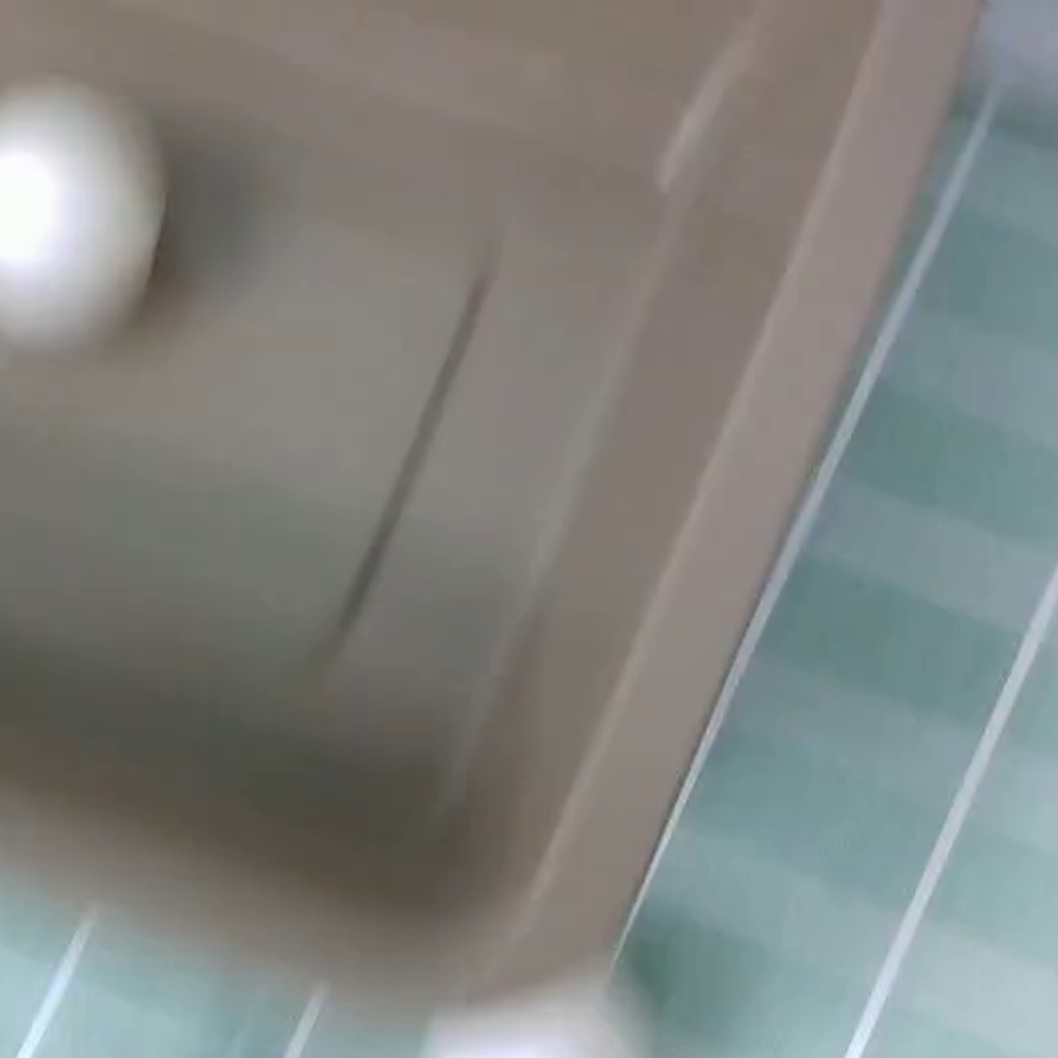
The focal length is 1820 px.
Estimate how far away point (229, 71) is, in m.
0.36
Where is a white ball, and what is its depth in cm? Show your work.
Position in the image: (57, 173)
Endpoints: (27, 348), (84, 87)
Size in pixels = sqrt((84 - 27)**2 + (348 - 87)**2) = 267 px
Real size ~ 5.1 cm
Distance = focal length * real size / size in pixels = 1820 * 5.1 / 267 = 34.8 cm
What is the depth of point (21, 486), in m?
0.37
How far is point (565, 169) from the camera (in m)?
0.35
